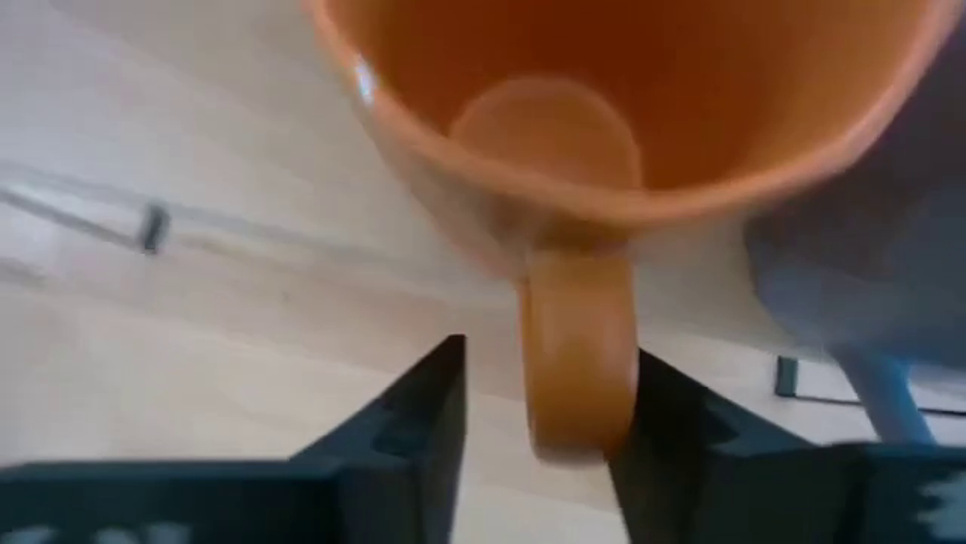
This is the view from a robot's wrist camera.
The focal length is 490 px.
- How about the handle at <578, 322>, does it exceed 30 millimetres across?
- No
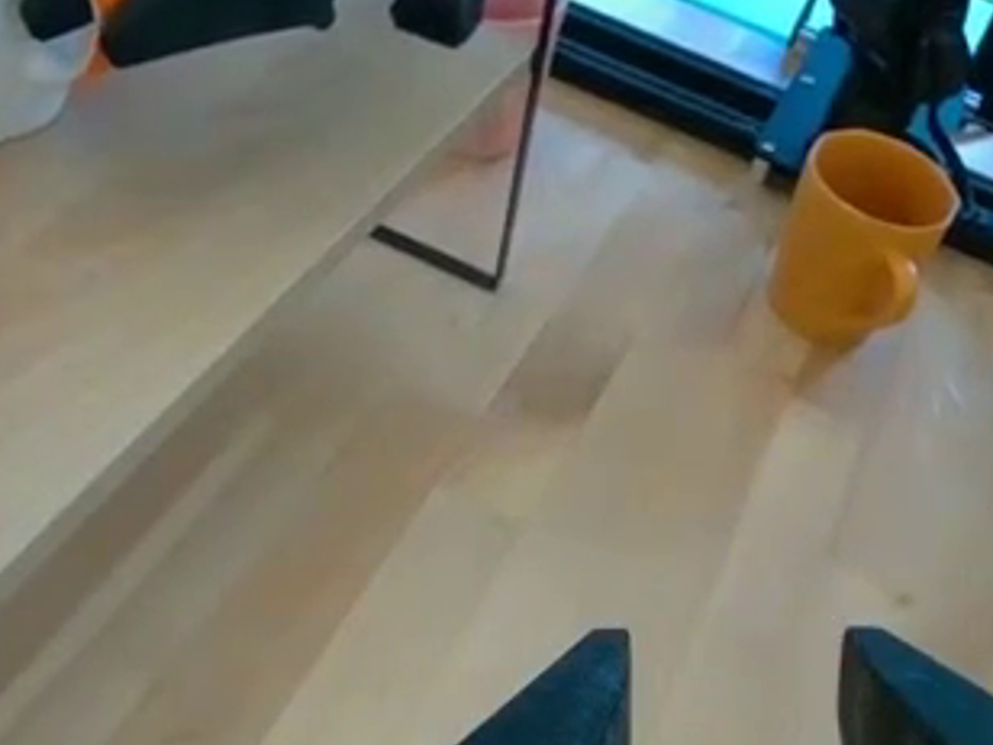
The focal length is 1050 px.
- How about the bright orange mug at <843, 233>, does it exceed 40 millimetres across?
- Yes
